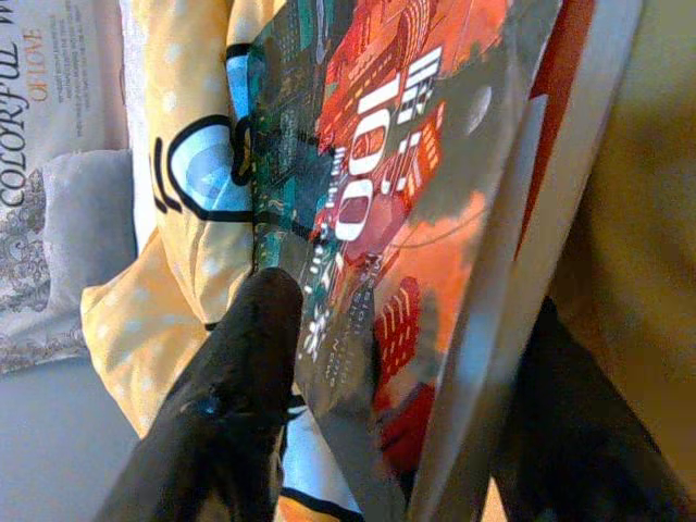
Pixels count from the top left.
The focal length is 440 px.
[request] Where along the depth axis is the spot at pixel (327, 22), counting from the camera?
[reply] 15.1 cm.
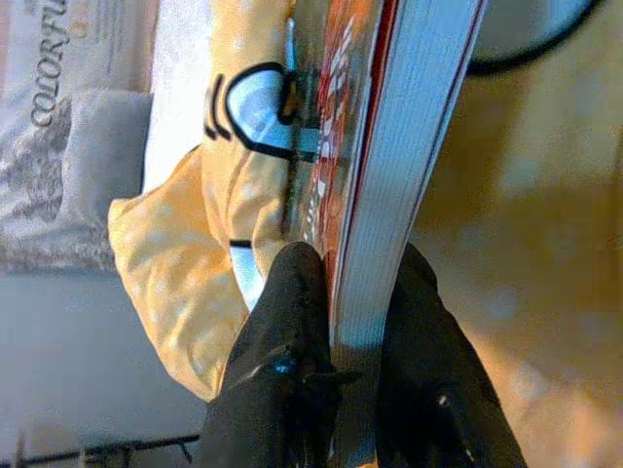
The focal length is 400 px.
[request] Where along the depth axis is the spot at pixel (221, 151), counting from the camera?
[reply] 25.7 cm.
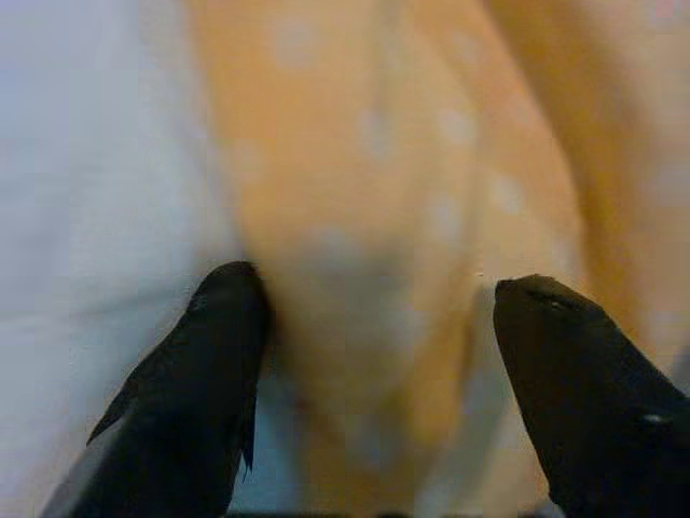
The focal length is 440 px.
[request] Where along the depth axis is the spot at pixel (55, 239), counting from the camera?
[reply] 8.5 cm.
